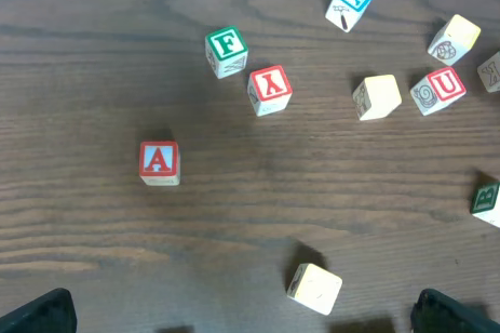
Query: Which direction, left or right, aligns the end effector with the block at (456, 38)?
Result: Right
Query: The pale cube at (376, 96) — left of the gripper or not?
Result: No
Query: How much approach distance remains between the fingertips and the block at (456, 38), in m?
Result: 0.297 meters
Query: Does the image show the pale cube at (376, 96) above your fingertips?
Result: Yes
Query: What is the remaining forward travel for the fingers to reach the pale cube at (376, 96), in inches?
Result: 9.7 inches
